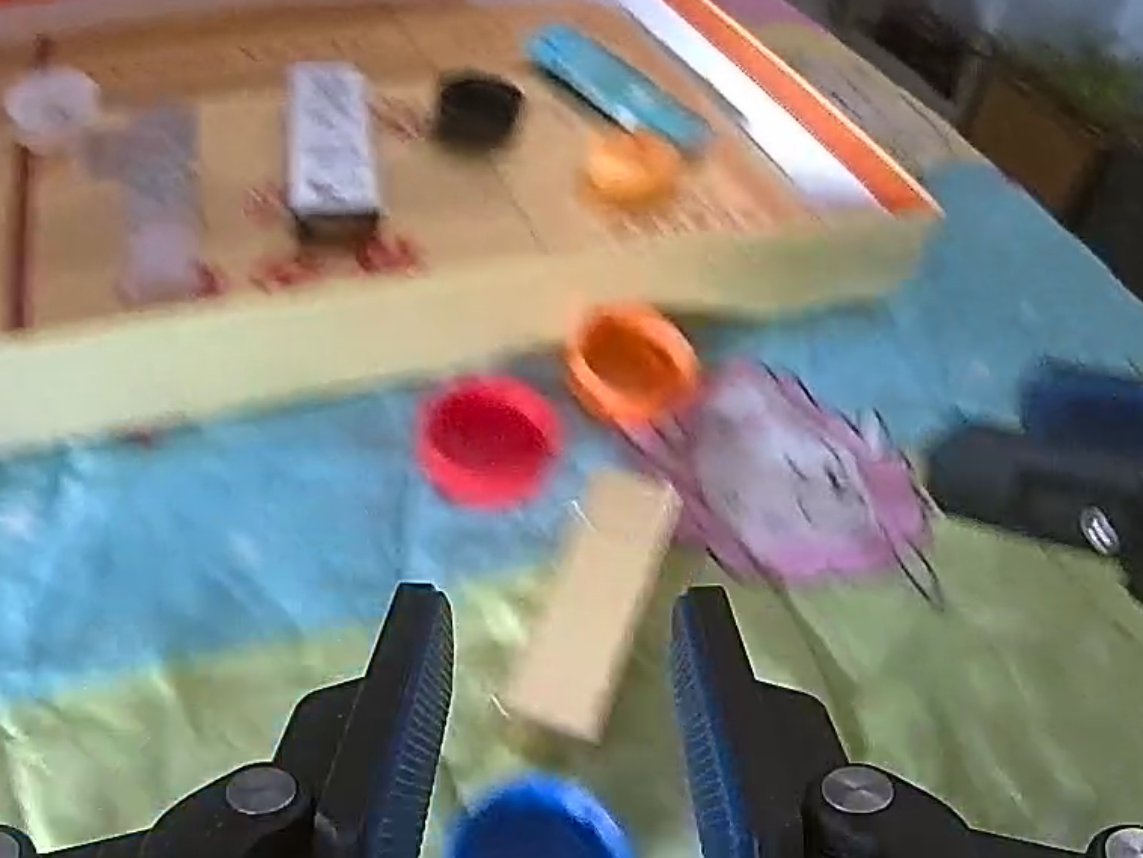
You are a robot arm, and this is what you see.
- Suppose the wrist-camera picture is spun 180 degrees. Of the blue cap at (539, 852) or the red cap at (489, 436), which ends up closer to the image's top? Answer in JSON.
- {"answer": "the blue cap"}
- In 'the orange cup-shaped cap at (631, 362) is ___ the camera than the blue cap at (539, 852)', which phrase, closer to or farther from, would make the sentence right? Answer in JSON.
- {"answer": "farther from"}
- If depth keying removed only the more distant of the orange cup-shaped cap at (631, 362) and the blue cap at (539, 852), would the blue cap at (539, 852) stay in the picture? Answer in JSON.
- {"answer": "yes"}
